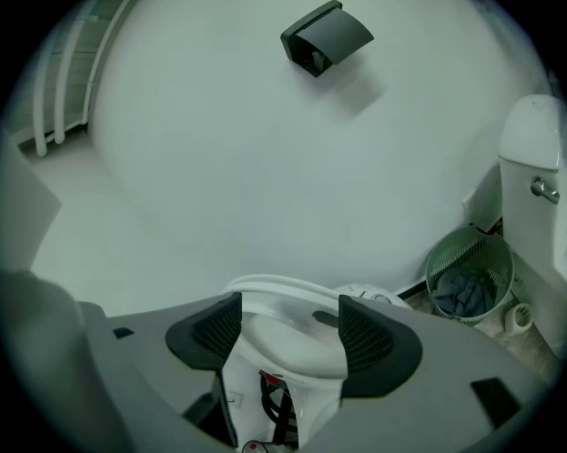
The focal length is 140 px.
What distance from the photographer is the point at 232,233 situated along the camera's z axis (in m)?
0.560

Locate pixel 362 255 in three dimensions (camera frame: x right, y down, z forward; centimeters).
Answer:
(30.5, 11.0, 48.1)

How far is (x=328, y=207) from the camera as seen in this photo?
1.395ft

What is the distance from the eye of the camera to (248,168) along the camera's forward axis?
1.359 feet

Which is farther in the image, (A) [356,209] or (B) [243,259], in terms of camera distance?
(B) [243,259]

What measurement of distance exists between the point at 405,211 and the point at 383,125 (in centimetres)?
27.7

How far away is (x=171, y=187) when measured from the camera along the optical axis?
509 mm

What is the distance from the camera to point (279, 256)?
1.861 feet

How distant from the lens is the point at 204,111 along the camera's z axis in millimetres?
337

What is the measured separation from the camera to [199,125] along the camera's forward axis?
0.362 metres

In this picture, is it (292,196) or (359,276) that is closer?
(292,196)

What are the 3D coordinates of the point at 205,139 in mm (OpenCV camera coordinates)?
(-265, -293, 385)

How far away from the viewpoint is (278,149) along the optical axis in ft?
1.209

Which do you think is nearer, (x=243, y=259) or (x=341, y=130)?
(x=341, y=130)

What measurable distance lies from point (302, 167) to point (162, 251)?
868 millimetres

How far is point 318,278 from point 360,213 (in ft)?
1.113

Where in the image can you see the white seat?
(288, 334)

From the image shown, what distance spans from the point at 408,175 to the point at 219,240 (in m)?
0.753
